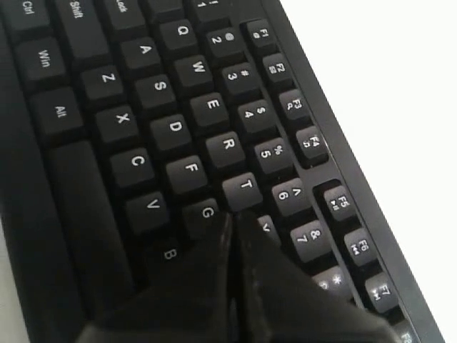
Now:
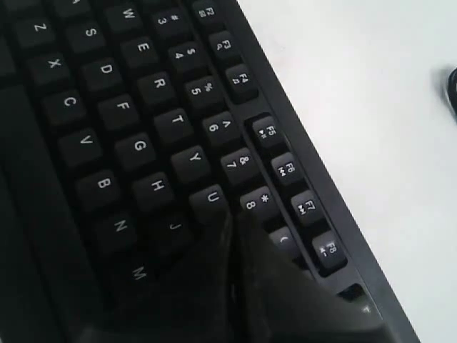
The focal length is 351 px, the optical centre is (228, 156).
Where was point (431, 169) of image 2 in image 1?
out of view
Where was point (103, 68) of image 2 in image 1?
[172, 125]
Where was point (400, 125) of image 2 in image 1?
out of view
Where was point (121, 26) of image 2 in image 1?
[191, 80]
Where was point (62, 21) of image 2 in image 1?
[131, 72]
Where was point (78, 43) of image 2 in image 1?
[148, 97]
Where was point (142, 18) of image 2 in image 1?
[212, 72]
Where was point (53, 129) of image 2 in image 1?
[119, 191]
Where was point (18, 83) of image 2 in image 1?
[85, 138]
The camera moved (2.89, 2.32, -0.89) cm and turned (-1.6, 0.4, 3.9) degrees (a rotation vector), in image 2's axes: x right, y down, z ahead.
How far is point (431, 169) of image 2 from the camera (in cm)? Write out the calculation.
In image 1: out of view, so can't triangulate
Depth by eye ≈ 19.4 cm
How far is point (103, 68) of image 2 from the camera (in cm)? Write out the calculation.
In image 1: (172, 125)
Lens distortion: small
Corrected for the turn = (172, 125) rotated by (1.6, -0.4, -3.9) degrees = (167, 119)
Parallax in x = 167 - 103 = 64 px
Pixels from centre = 167 - 228 = -61 px
Depth = (focal length * move right - pixels from centre * move ahead) / parallax = (351 * 2.89 - (-61) * (-0.89)) / 64 = (1014.39 - 54.29) / 64 = 960.1 / 64 = 15.0 cm
